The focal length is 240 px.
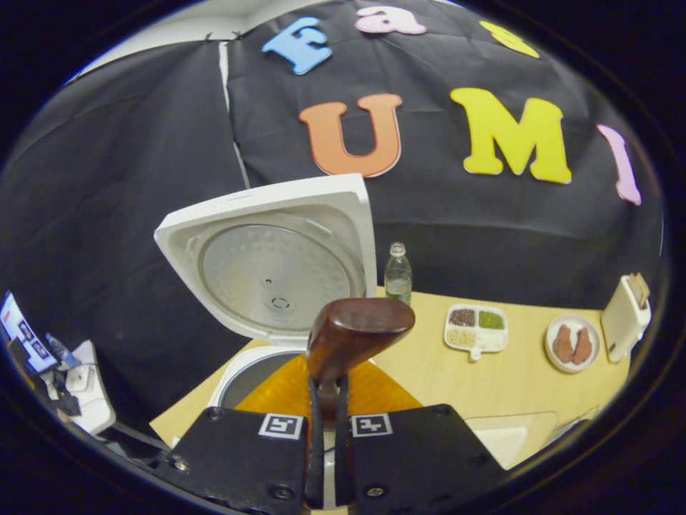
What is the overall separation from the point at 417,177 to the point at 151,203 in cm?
90.1

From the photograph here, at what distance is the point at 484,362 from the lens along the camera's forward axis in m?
0.379

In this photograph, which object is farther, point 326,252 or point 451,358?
point 451,358

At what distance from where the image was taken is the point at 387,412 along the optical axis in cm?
6.7

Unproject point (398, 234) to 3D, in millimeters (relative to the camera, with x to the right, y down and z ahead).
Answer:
(175, -83, 704)

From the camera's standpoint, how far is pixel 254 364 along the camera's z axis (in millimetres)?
285

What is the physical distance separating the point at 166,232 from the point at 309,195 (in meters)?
0.154

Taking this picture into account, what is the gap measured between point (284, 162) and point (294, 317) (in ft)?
2.052

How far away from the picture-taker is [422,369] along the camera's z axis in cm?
40.6

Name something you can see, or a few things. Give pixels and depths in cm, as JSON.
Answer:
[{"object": "wooden spoon", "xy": [354, 335], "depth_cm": 6.7}]

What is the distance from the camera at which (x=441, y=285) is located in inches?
27.94

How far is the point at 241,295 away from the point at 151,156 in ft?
2.485

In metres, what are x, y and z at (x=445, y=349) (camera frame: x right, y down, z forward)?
(0.238, 0.232, 0.444)

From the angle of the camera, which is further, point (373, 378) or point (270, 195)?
point (270, 195)

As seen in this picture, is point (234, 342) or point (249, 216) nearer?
point (249, 216)

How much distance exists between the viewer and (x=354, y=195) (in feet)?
0.534

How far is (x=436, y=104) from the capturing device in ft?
1.543

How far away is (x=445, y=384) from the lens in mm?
357
